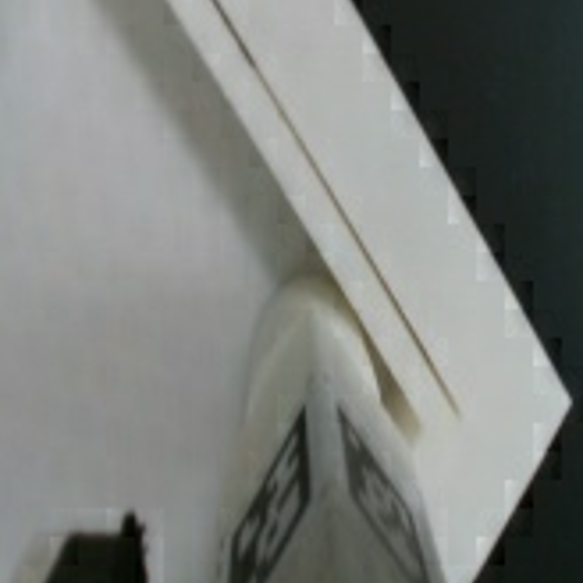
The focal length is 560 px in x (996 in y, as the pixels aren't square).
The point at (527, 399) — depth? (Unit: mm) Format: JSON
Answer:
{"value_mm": 138}
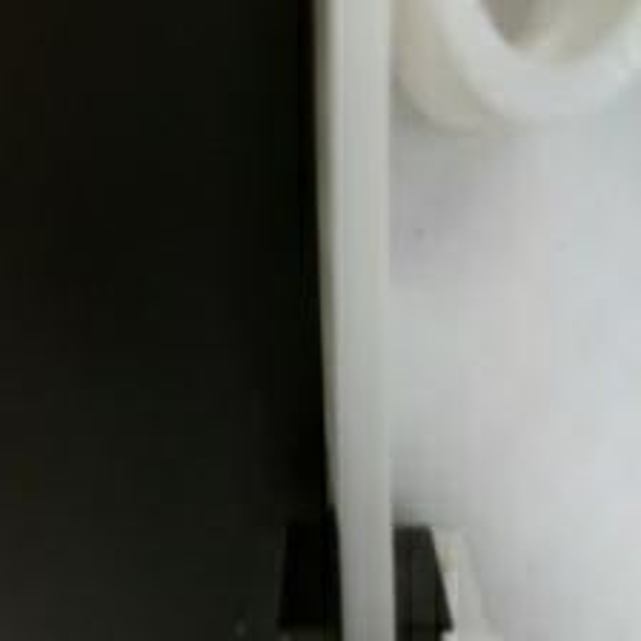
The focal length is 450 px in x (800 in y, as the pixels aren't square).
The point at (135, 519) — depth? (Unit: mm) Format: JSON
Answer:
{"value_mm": 111}
